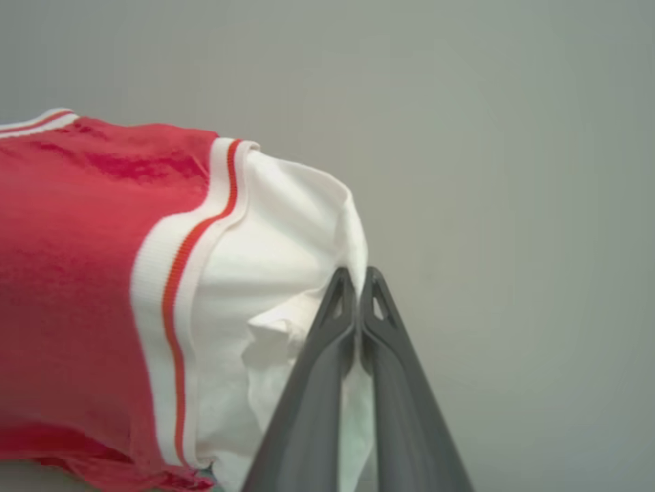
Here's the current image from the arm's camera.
**Question:** Would you say point (531, 51) or point (479, 428) is farther from the camera?
A) point (531, 51) B) point (479, 428)
**Answer:** B)

**Question:** Would you say point (542, 50) or point (626, 269) is farther from the camera?
A) point (626, 269) B) point (542, 50)
**Answer:** A)

**Question:** Tell me the distance between the camera and point (595, 208).
A) 9.4 in B) 5.6 in
**Answer:** A)

**Question:** Camera distance of point (449, 203)?
A) 42.5 in B) 20.7 in C) 10.1 in
**Answer:** C)

**Question:** If I'm looking through this camera, how far away is point (312, 65)?
A) 2.7 in B) 9.1 in C) 4.9 in
**Answer:** B)

**Question:** What's the 3D distance point (449, 203) to point (479, 428)?
A) 4.0 in B) 10.5 in C) 6.4 in
**Answer:** B)

